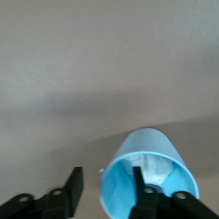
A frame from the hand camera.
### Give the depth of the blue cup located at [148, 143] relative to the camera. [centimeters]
The blue cup located at [148, 143] is at a depth of 15.3 centimeters.

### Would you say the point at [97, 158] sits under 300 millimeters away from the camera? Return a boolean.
true

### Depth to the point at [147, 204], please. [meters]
From the lens, the point at [147, 204] is about 0.096 meters away.

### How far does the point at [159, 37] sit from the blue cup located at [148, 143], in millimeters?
Measured point to point, the blue cup located at [148, 143] and the point at [159, 37] are 115 millimeters apart.

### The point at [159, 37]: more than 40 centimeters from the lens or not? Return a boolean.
false

